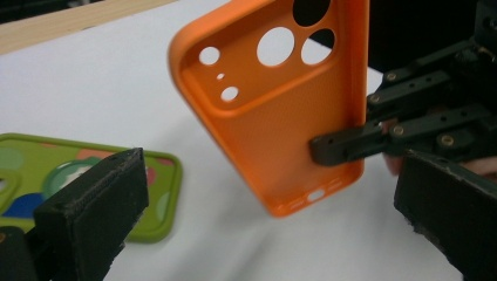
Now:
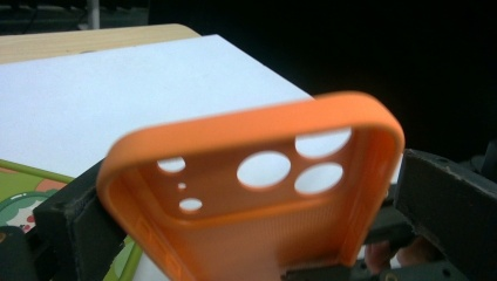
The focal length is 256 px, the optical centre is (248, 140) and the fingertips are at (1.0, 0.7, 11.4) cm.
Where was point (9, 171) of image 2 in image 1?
[50, 145]
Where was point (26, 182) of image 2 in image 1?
[66, 153]
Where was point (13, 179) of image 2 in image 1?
[55, 152]
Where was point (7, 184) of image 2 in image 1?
[51, 156]
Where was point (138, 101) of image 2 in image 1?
[146, 69]
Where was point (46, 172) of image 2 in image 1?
[81, 143]
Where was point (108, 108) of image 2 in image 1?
[119, 79]
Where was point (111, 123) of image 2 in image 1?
[126, 93]
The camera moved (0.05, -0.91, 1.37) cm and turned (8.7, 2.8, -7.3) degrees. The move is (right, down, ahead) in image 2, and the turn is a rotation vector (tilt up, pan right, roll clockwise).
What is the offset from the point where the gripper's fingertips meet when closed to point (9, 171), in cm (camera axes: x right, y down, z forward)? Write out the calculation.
Same point in image 1: (50, 145)
Lens distortion: small
With the camera's turn undone = (50, 145) rotated by (-8.7, -2.8, 7.3) degrees = (26, 158)
Disparity in x = 26 − 9 = 17 px
Pixels from centre = 26 − 248 = -222 px
Depth = (focal length × move right − pixels from centre × move ahead) / disparity = (256 × 0.05 − (-222) × 1.37) / 17 = (12.8 − (-304.14)) / 17 = 316.94 / 17 = 18.6 cm
Right of the camera ≈ -17.6 cm
Down from the camera ≈ 2.3 cm
From the fingertips = (right, down, depth) − fingertips = (-17.6, 2.3, 18.6) − (1.0, 0.7, 11.4) = (-18.6, 1.6, 7.2) cm
Would the fingertips close on that exact spot? no
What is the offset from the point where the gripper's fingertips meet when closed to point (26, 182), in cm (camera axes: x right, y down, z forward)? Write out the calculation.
Same point in image 1: (66, 153)
Lens distortion: small, but the shift is too small to rely on once the turn is undone
Depth by eye ≈ 18.3 cm
Right of the camera ≈ -16.1 cm
Down from the camera ≈ 3.0 cm
From the fingertips = (right, down, depth) − fingertips = (-16.1, 3.0, 18.3) − (1.0, 0.7, 11.4) = (-17.1, 2.3, 6.9) cm
Would the fingertips close on that exact spot? no
